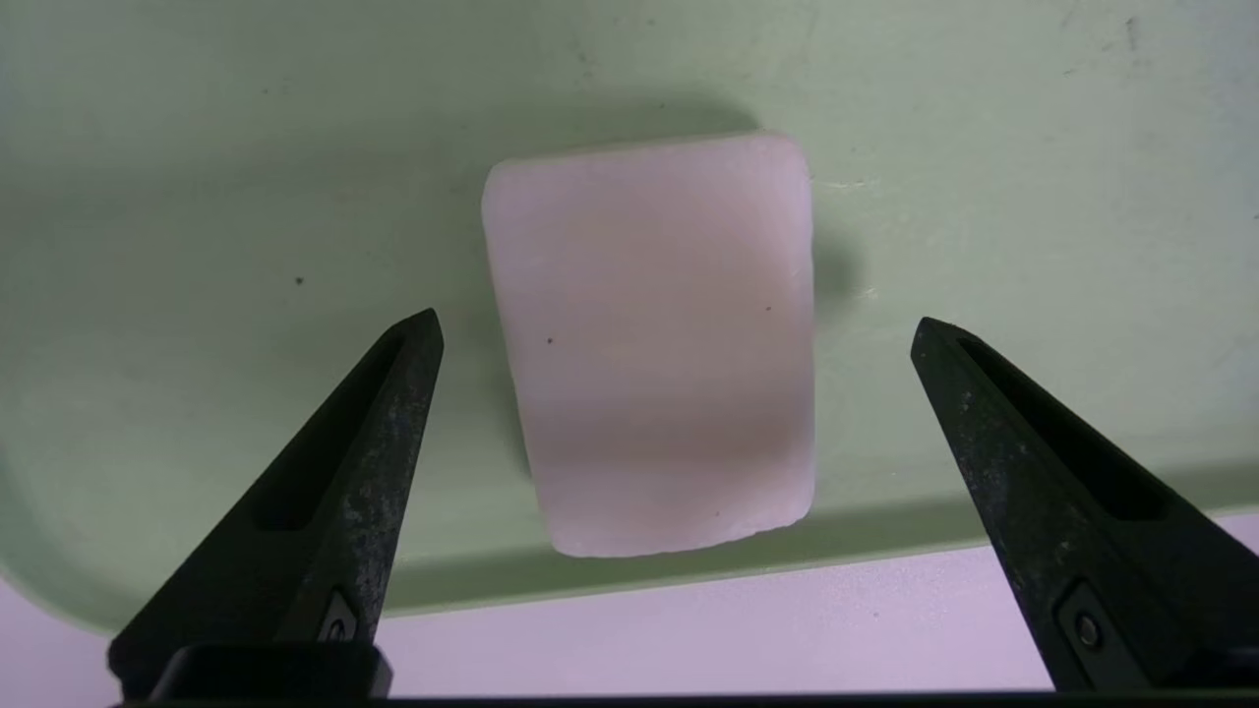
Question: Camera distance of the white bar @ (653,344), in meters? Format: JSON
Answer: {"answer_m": 0.119}

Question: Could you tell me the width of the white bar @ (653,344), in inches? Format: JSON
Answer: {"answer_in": 2.3}

